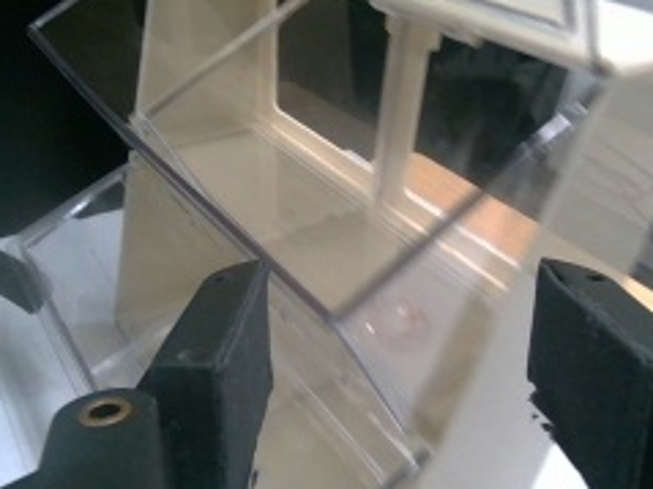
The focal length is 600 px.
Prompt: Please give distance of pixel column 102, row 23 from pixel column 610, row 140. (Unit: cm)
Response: 27.0 centimeters

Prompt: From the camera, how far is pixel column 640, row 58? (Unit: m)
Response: 0.145 meters

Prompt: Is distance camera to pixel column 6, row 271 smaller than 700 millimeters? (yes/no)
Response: yes

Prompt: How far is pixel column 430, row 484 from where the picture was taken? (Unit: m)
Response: 0.204 meters

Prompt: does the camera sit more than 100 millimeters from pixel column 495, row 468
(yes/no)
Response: yes

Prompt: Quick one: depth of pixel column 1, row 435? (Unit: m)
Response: 0.339 meters

